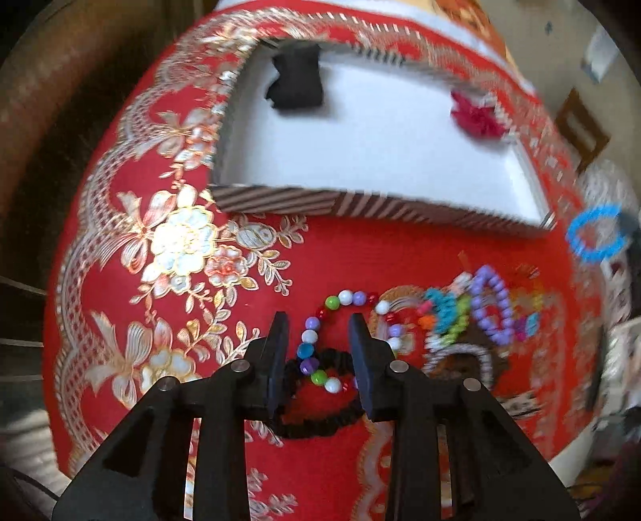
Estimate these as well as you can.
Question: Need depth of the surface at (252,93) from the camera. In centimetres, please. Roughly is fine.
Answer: 19 centimeters

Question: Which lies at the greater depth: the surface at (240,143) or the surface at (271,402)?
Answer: the surface at (240,143)

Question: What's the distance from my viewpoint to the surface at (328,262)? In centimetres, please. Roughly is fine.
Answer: 17 centimeters

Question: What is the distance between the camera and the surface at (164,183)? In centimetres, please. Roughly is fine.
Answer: 17 centimeters

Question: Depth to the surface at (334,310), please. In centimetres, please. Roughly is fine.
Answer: 16 centimeters

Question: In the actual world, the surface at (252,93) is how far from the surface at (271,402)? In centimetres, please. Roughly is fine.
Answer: 25 centimeters

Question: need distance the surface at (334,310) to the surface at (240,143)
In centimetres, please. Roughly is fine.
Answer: 15 centimeters

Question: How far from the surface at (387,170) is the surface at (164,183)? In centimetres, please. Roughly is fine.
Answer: 19 centimeters

